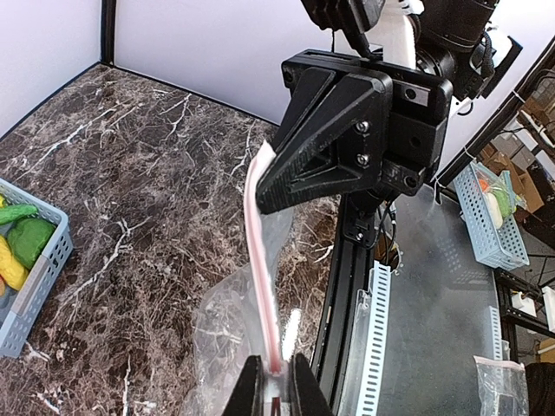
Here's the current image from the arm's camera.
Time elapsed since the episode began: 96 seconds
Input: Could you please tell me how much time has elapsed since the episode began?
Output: 96 seconds
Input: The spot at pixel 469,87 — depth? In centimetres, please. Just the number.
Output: 20.1
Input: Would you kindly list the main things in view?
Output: Robot gripper, clear plastic bag, baskets, marble-patterned surface
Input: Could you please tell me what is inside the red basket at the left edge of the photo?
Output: The basket is light blue, not red; it holds produce-like items.
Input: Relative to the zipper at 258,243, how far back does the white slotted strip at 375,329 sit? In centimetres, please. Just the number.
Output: 33.2
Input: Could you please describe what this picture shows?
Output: A robot arm's gripper is positioned at the top edge of a clear plastic bag above a marble-patterned surface, with baskets to either side.
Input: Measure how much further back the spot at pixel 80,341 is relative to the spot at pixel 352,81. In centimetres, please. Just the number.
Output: 17.9
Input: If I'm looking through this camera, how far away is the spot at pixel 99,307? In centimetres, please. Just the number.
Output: 34.7
